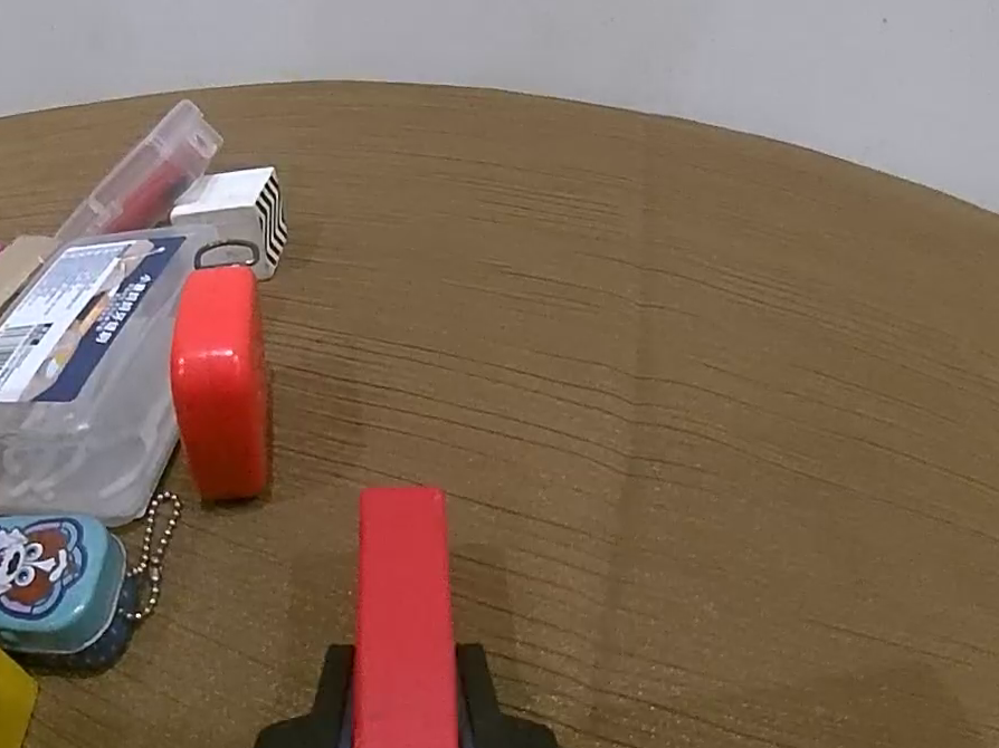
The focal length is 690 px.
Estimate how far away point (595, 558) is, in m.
0.147
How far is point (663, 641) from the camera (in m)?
0.132
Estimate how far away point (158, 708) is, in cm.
12.9
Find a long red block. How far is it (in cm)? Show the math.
Pixel: (406, 661)
Endpoints: (352, 675), (457, 675)
Span in pixels = 457 - 352 = 105 px
Physical span ≈ 1.5 cm
Depth = focal length × physical span / span in pixels = 690 × 1.5 / 105 = 9.9 cm
